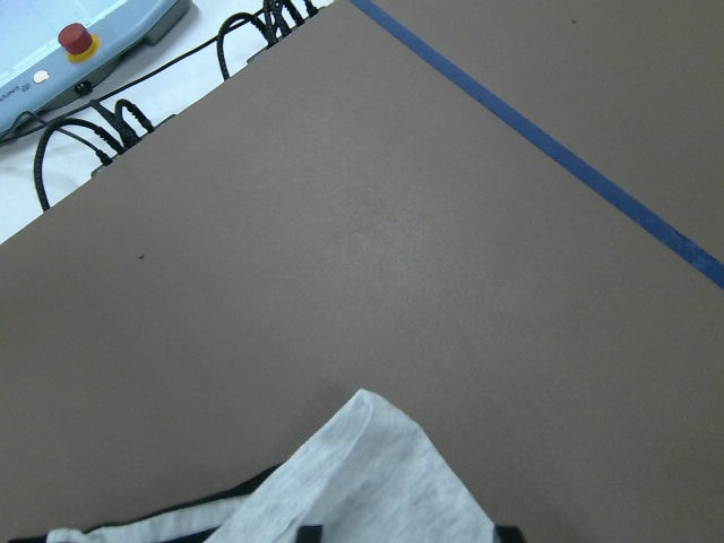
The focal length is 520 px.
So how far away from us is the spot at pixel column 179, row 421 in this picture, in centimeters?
Maybe 26.1 centimeters.

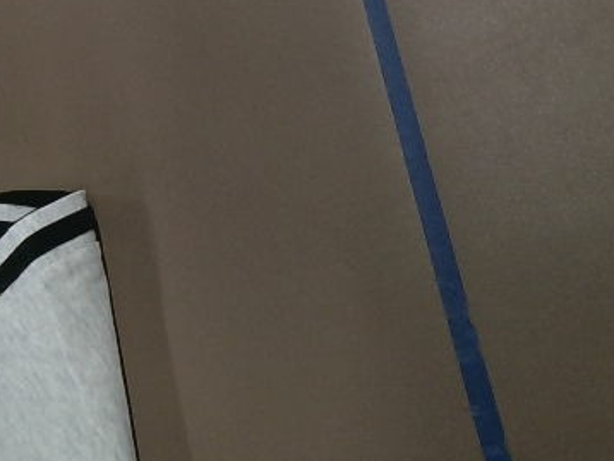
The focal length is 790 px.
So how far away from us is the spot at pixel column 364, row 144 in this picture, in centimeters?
Maybe 37.1 centimeters.

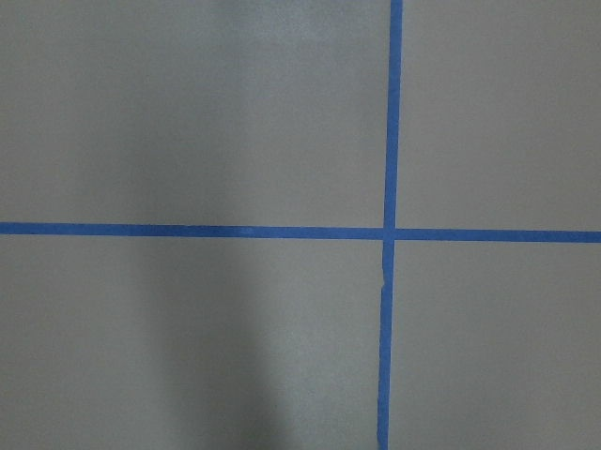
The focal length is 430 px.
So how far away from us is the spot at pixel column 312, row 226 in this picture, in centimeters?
Maybe 36.8 centimeters.

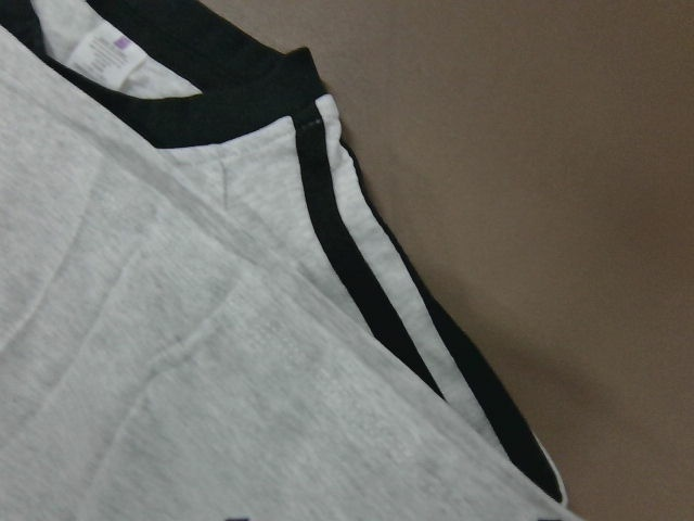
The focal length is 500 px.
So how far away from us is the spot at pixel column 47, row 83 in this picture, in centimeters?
Maybe 20.5 centimeters.

